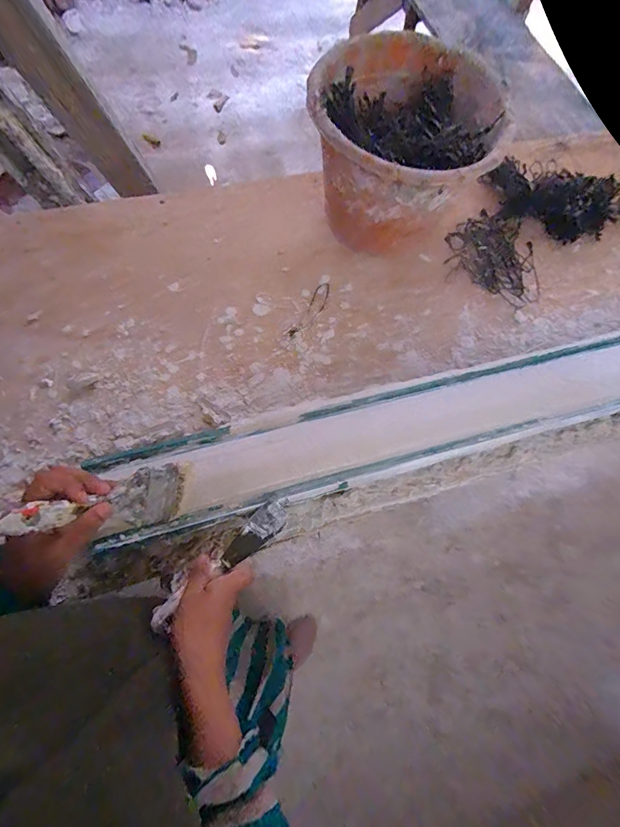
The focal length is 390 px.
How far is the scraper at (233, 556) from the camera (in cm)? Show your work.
Edges: (150, 624), (284, 503)
True span ≈ 19.7 cm
Span in the image = sqrt((284 - 150)^2 + (624 - 503)^2) = 181 px
Distance = focal length * true span / span in the image = 390 * 19.7 / 181 = 42.4 cm
